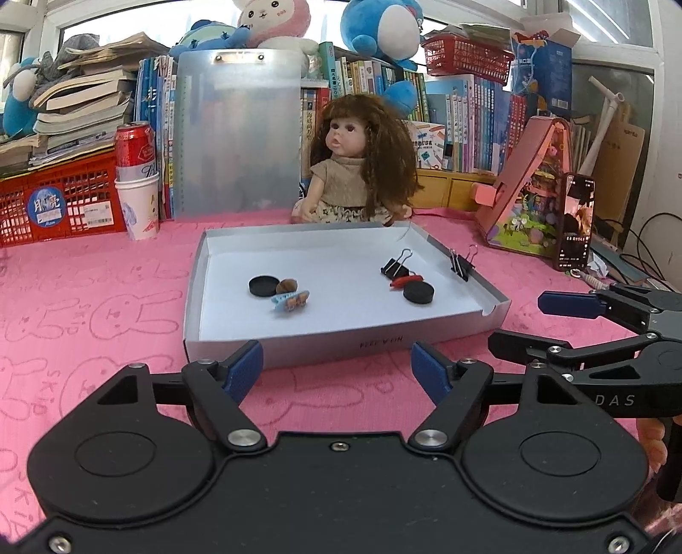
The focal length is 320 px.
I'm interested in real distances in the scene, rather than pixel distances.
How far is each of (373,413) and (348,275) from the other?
0.640 ft

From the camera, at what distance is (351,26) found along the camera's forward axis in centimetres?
51.1

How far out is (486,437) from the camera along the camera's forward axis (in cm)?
5.6

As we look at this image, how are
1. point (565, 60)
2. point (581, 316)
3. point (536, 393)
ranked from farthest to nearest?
point (565, 60) > point (581, 316) > point (536, 393)

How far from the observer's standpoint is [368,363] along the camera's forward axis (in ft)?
0.826

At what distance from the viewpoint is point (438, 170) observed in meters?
0.628

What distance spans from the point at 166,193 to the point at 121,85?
215mm

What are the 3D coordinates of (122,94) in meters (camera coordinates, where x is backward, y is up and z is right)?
(-0.377, 0.289, -0.360)

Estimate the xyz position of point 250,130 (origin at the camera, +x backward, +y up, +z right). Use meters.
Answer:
(-0.506, 0.241, -0.155)

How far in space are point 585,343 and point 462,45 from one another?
644 mm

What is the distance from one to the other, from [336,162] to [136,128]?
12.50 inches

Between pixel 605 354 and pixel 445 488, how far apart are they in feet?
0.440

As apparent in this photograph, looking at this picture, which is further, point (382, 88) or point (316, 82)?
point (382, 88)

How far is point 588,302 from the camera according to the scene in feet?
0.622

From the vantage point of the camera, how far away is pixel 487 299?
0.322 m

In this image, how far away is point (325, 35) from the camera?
0.579m

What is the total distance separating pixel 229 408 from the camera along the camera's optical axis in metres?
0.070

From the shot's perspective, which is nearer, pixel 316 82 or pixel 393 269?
pixel 393 269

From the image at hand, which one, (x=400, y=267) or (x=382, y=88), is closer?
(x=400, y=267)

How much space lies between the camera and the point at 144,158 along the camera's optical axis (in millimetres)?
388

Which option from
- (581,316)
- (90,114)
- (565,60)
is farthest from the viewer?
(565,60)

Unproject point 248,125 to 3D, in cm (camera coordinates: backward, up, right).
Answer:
(-50.2, 25.1, -16.0)

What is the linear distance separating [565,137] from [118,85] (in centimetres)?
73.9
